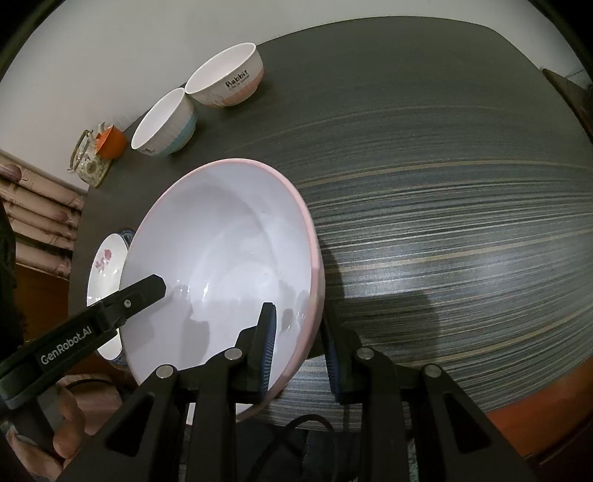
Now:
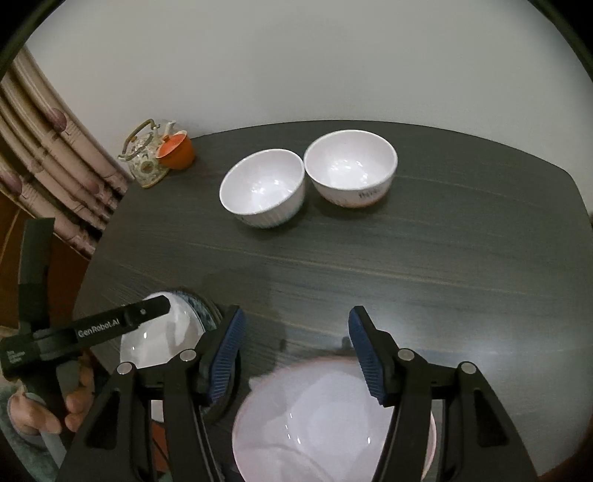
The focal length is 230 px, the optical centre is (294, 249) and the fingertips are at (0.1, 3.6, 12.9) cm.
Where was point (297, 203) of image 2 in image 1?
[187, 120]
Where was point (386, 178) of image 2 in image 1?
[246, 60]
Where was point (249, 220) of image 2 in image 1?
[153, 148]
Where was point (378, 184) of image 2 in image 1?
[239, 67]
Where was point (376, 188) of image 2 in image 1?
[239, 72]
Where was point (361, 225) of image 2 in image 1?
[245, 114]
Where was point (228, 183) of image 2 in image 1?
[138, 133]
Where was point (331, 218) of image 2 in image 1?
[222, 121]
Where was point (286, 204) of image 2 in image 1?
[174, 121]
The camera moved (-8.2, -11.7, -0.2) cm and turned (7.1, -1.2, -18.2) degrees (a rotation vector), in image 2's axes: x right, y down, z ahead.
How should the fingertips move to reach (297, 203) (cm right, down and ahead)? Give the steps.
In image 1: (187, 120)
Lens distortion: too large to triangulate
Estimated depth ≈ 25.8 cm
Right of the camera = (x − centre x) × depth / focal length = (297 − 294) × 25.8 / 230 = 0.3 cm
Down from the camera = (y − centre y) × depth / focal length = (203 − 249) × 25.8 / 230 = -5.2 cm
Offset = (right, down, depth) − fingertips = (0.3, -5.2, 25.8) − (0.1, 3.6, 12.9) = (0.2, -8.8, 12.9) cm
Is that point where the fingertips would close? no
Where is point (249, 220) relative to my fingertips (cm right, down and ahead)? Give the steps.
In image 1: (153, 148)
Lens distortion: too large to triangulate
Estimated depth ≈ 25.3 cm
Right of the camera = (x − centre x) × depth / focal length = (249 − 294) × 25.3 / 230 = -5.0 cm
Down from the camera = (y − centre y) × depth / focal length = (220 − 249) × 25.3 / 230 = -3.2 cm
Offset = (right, down, depth) − fingertips = (-5.0, -3.2, 25.3) − (0.1, 3.6, 12.9) = (-5.1, -6.8, 12.4) cm
Is that point where the fingertips would close? no
